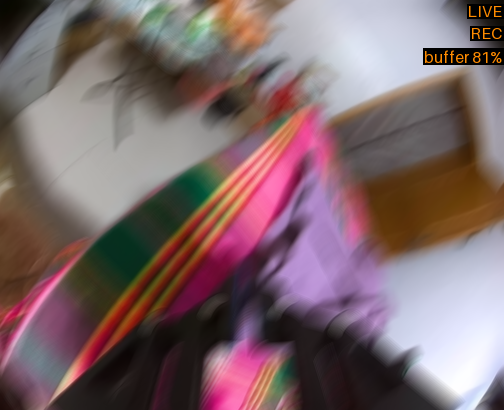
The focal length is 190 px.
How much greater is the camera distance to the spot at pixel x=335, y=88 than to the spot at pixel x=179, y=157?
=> 0.148 m
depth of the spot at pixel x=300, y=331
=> 0.062 m
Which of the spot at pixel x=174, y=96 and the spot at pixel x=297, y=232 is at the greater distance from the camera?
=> The spot at pixel x=174, y=96
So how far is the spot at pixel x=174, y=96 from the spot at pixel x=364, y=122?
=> 1.569 m
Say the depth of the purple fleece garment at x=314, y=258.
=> 0.235 m
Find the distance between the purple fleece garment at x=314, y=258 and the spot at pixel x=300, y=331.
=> 0.184 m
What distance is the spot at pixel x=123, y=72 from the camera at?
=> 0.533 m
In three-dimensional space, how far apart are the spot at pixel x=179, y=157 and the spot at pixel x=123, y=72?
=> 0.554 m
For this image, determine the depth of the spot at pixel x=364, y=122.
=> 1.390 m
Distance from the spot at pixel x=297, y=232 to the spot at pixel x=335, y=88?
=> 1.421 m
